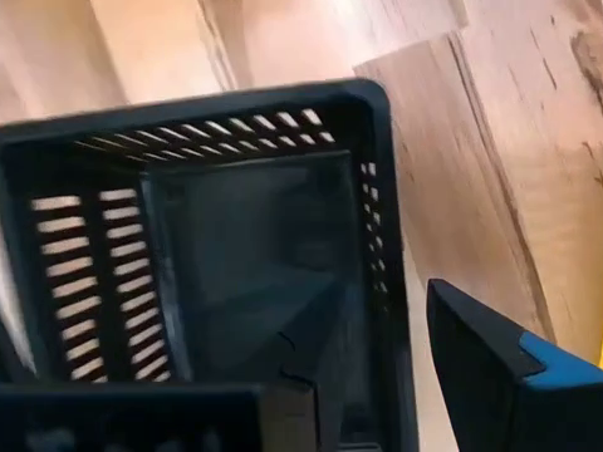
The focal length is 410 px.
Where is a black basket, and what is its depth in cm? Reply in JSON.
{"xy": [199, 211], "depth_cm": 16.1}
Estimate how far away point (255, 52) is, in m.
0.151
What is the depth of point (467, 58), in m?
0.143
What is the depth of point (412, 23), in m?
0.143
